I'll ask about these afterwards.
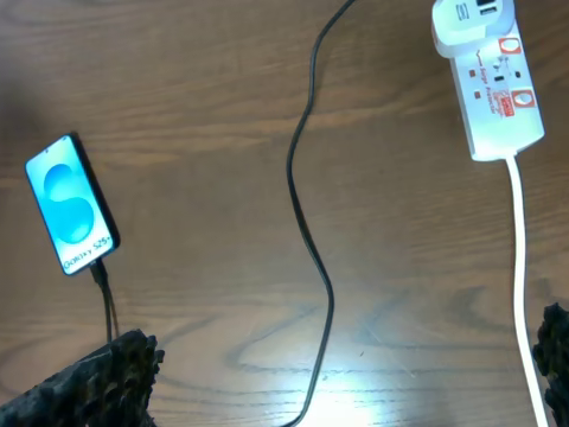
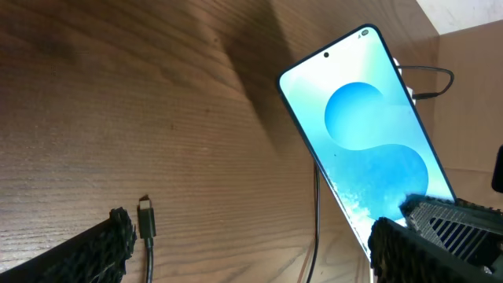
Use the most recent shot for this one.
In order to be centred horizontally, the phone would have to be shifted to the left.
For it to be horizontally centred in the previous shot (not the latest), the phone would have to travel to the right.
